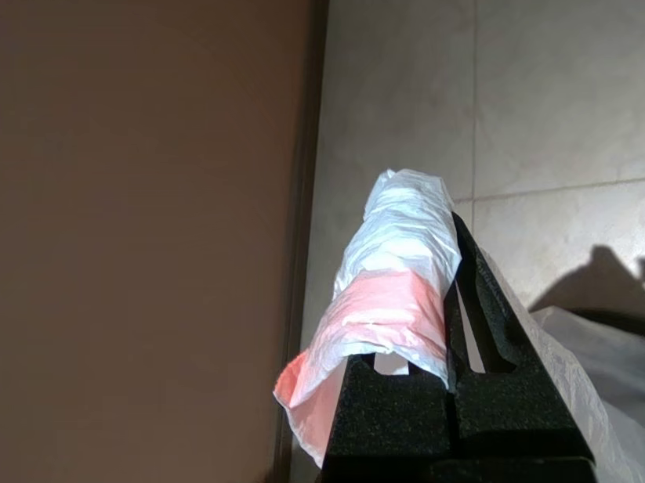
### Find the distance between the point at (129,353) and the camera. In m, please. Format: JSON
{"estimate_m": 0.622}

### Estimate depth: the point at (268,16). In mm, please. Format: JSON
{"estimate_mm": 791}

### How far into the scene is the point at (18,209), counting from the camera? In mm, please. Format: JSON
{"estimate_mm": 541}

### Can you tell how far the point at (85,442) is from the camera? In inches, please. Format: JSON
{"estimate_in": 23.0}

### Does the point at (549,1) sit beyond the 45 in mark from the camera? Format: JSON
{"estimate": false}

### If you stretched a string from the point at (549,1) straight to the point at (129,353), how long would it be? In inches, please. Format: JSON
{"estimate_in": 27.2}

